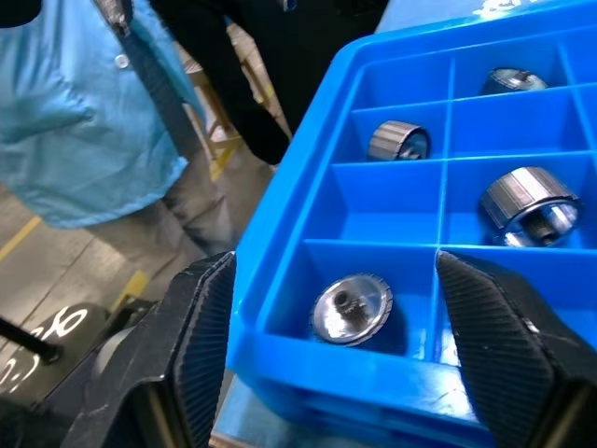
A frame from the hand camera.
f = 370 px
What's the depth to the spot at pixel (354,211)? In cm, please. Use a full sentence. The z-distance from the camera to the spot at pixel (354,211) is 19.4 centimeters.
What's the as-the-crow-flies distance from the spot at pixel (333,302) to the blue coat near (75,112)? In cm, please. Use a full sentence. Taking depth into account, the spot at pixel (333,302) and the blue coat near (75,112) are 57.0 centimeters apart.
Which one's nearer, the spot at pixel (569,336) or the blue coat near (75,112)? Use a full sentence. Depth-wise, of the spot at pixel (569,336) and the blue coat near (75,112), the nearer is the spot at pixel (569,336).
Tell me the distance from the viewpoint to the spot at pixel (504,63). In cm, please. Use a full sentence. The estimated depth of the spot at pixel (504,63) from the camera is 20.8 centimeters.
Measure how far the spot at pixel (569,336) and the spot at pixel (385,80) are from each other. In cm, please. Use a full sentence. The 3D distance between the spot at pixel (569,336) and the spot at pixel (385,80) comes to 20.0 centimeters.
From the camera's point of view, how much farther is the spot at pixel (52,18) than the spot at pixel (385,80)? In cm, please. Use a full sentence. The depth gap between the spot at pixel (385,80) and the farther spot at pixel (52,18) is 26.7 centimeters.
